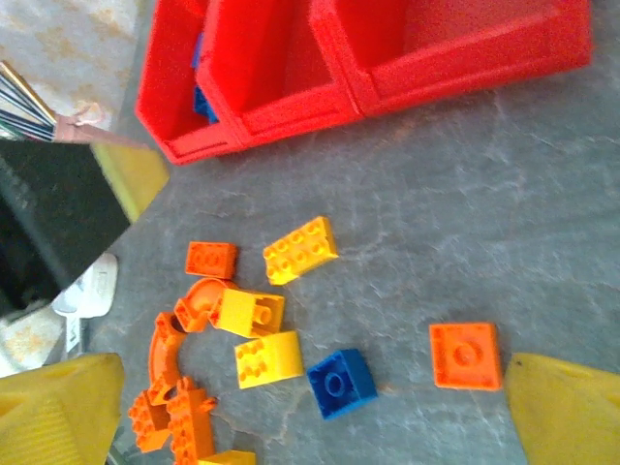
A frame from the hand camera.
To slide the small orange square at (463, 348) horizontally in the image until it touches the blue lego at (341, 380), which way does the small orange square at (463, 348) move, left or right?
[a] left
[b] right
[a] left
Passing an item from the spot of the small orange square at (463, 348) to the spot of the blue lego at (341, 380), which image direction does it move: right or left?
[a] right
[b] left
[b] left
